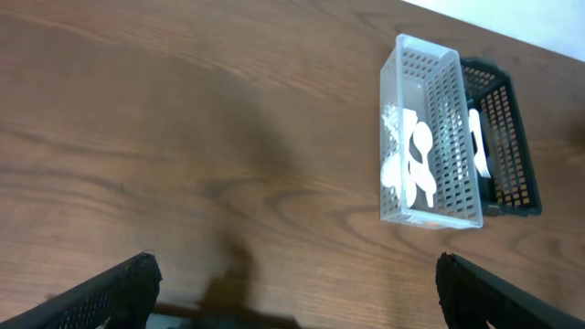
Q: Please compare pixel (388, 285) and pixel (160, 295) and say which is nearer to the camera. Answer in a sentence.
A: Looking at pixel (388, 285) and pixel (160, 295), what sits nearer the lens is pixel (160, 295).
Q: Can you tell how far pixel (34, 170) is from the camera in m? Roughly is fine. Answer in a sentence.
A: The distance between the camera and pixel (34, 170) comes out to 0.40 meters.
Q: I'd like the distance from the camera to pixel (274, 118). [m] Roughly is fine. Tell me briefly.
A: Along the camera's viewing axis, pixel (274, 118) is 0.51 meters out.
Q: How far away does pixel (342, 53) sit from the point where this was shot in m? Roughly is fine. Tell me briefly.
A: Along the camera's viewing axis, pixel (342, 53) is 0.61 meters out.
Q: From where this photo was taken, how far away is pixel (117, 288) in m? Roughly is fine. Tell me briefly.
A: The photo places pixel (117, 288) at a depth of 0.08 meters.
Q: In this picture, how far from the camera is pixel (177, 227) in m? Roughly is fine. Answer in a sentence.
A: In this image, the depth of pixel (177, 227) is roughly 0.41 meters.
